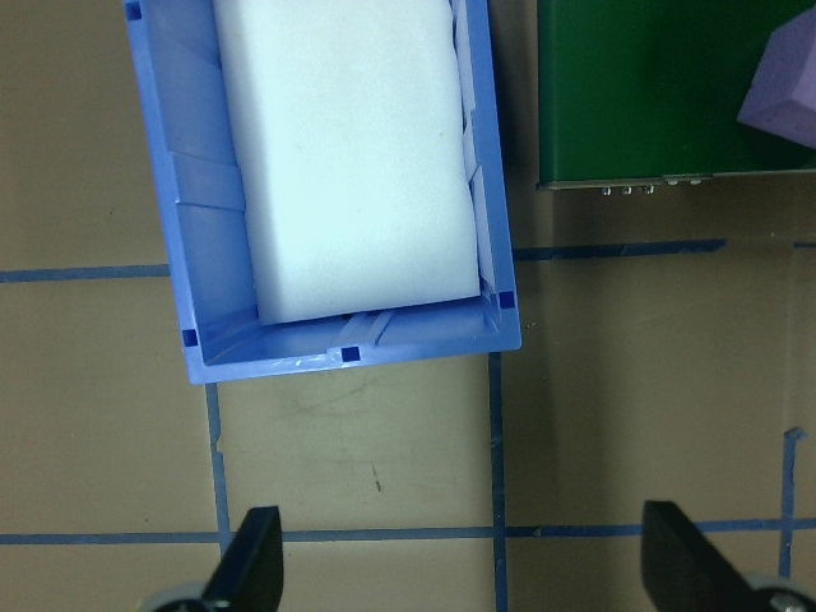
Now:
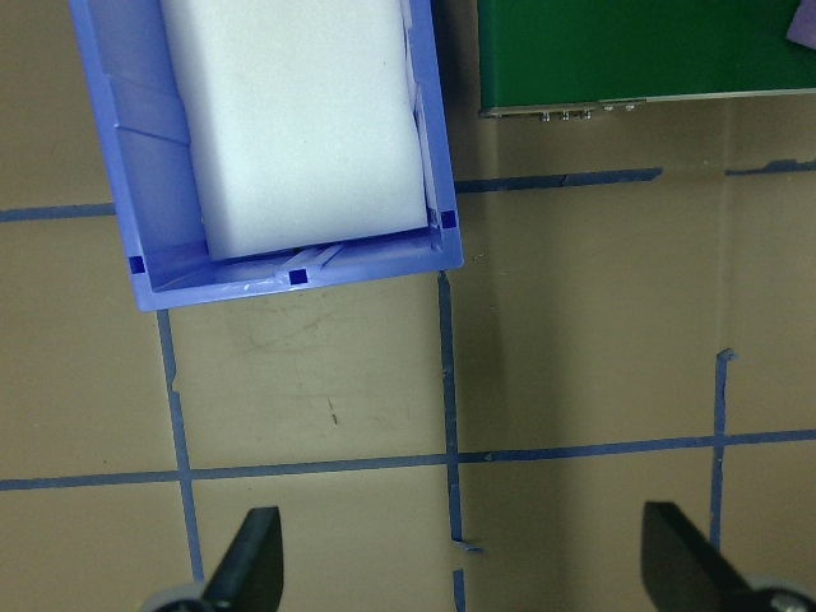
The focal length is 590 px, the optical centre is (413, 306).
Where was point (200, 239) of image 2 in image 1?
[251, 305]
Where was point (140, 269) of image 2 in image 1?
[193, 342]
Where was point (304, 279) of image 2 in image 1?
[356, 357]
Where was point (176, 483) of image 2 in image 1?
[216, 545]
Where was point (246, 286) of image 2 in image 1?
[298, 362]
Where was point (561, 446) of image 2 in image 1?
[615, 524]
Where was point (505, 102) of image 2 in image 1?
[565, 177]
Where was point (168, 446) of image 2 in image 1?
[210, 508]
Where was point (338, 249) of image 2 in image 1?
[389, 318]
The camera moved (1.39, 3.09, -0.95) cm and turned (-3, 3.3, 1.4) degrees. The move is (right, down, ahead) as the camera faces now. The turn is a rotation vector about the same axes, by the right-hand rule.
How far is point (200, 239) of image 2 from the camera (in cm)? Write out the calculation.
Same point in image 1: (251, 305)
Lens distortion: small
Corrected for the turn = (251, 305) rotated by (3, -3.3, -1.4) degrees = (213, 278)
Disparity in y = 278 − 239 = 39 px
Pixels from centre = 278 − 306 = -28 px
Depth = (focal length × move down − pixels from centre × move ahead) / disparity = (590 × 3.09 − (-28) × (-0.95)) / 39 = (1823.1 − 26.6) / 39 = 1796.5 / 39 = 46.1 cm
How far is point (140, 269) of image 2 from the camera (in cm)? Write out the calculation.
Same point in image 1: (193, 342)
Lens distortion: small
Corrected for the turn = (193, 342) rotated by (3, -3.3, -1.4) degrees = (155, 317)
Disparity in y = 317 − 269 = 48 px
Pixels from centre = 317 − 306 = 11 px
Depth = (focal length × move down − pixels from centre × move ahead) / disparity = (590 × 3.09 − 11 × (-0.95)) / 48 = (1823.1 − (-10.45)) / 48 = 1833.55 / 48 = 38.2 cm
